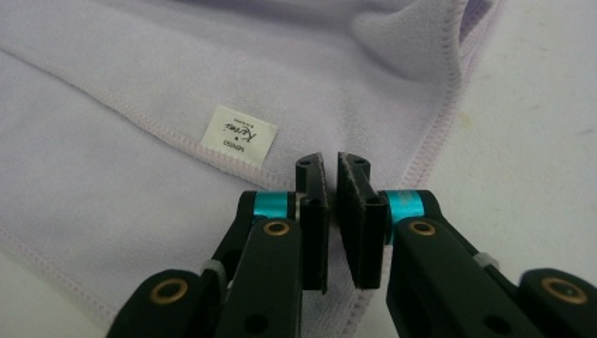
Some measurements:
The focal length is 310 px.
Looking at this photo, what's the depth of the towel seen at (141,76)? 15.9 centimetres
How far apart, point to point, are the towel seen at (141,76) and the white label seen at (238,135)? 7.4 centimetres
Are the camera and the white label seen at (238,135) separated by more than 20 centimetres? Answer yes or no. no
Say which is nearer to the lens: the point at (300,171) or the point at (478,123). the point at (300,171)
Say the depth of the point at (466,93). 15.1 centimetres
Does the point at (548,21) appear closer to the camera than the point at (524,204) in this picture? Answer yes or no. no
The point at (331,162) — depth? 11.5 centimetres
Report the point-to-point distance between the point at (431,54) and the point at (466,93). 4.3 centimetres
